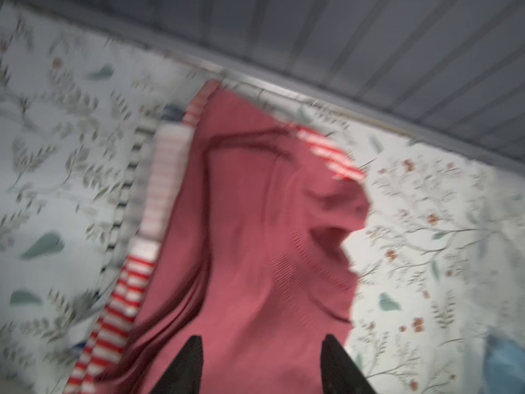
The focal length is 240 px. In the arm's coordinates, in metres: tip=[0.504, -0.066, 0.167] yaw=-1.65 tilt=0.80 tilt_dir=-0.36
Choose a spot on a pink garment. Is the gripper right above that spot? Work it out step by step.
Pink garment: at (254, 281)
Going straight down, the gripper lands at: (225, 319)
Offset right in the picture ≈ 0.021 m
Offset up in the picture ≈ 0.025 m
Picture right, in the arm's axes = (cos(yaw), sin(yaw)) = (cos(-1.65), sin(-1.65)) = (-0.079, -0.997)
Picture up, in the arm's axes = (-sin(yaw), cos(yaw)) = (0.997, -0.079)
Move = offset right × picture right + offset up × picture up = 0.021 × (-0.079, -0.997) + 0.025 × (0.997, -0.079) = (0.023, -0.023) m
Target = tip + move = (0.504, -0.066) + (0.023, -0.023) = (0.527, -0.089) m
Distance to move = √(0.023² + (-0.023)²) = 0.033 m
Lined up (within 0.02 m)? 0.033 ≥ 0.02, so no
